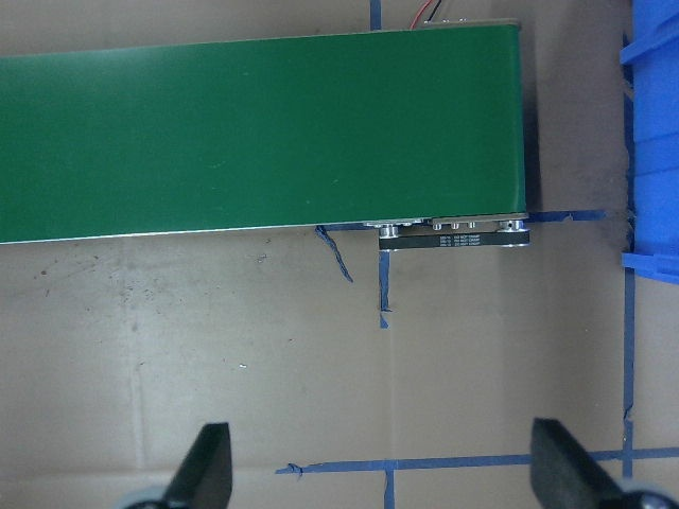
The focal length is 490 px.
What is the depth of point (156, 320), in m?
0.479
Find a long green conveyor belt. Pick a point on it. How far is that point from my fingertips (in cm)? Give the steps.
Where the fingertips would meet: pixel (377, 432), depth ≈ 16.0 cm
Long green conveyor belt: pixel (378, 126), depth ≈ 39.8 cm
Forward = object depth - fingertip depth = 39.8 - 16.0 = 23.8 cm
Right of the fingertips ≈ 1.8 cm
Down from the fingertips ≈ -16.1 cm
Total distance = √(forward² + right² + down²) = √(23.8² + 1.8² + (-16.1)²) = 28.8 cm
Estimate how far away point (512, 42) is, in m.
0.394
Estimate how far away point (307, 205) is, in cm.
40.0
